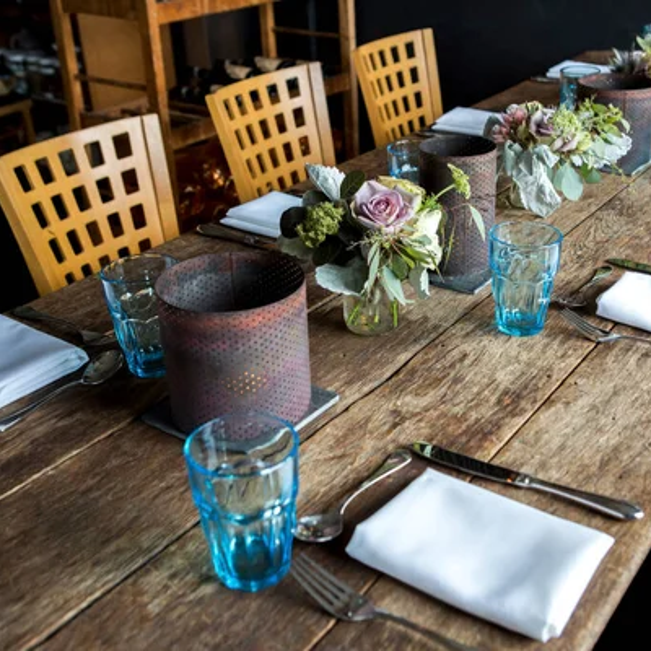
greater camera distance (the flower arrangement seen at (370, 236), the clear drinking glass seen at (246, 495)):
flower arrangement
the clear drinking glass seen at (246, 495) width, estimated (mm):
81
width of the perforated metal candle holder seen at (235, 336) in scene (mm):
138
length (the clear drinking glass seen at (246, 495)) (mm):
141
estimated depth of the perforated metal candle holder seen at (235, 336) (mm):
1193
